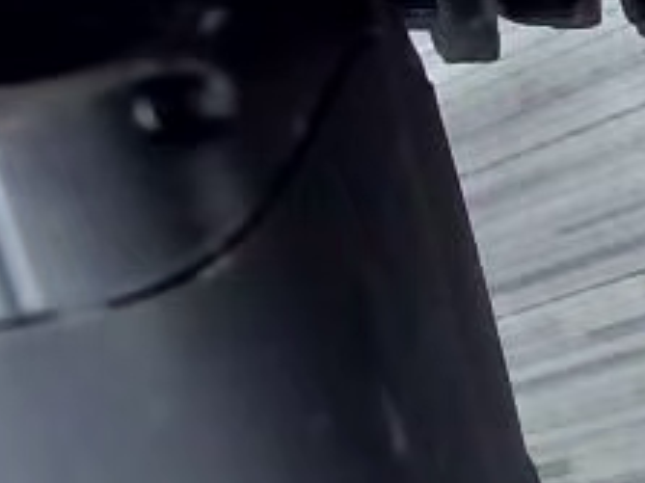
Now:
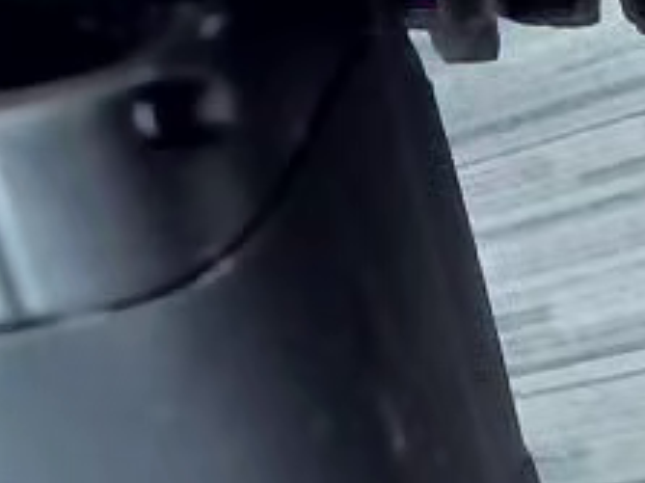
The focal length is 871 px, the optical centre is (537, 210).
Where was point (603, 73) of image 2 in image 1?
[603, 234]
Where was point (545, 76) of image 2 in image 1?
[551, 236]
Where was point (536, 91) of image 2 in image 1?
[545, 249]
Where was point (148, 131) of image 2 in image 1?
on the gripper
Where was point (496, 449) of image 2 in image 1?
on the gripper
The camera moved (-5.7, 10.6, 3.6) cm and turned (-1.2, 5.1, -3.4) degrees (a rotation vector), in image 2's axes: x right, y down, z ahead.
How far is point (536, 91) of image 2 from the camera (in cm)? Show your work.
Same point in image 1: (545, 249)
Lens distortion: small
With the camera's turn undone = (545, 249) rotated by (1.2, -5.1, 3.4) degrees = (466, 229)
Parallax in y = 229 − 91 = 138 px
Pixels from centre = 229 − 210 = 19 px
Depth = (focal length × move down − pixels from centre × move ahead) / parallax = (871 × 10.6 − 19 × 3.6) / 138 = (9232.6 − 68.4) / 138 = 9164.2 / 138 = 66.4 cm
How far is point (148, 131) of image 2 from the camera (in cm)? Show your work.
Same point in image 1: it moves with the camera, so can't triangulate
Estimated depth ≈ 4.3 cm
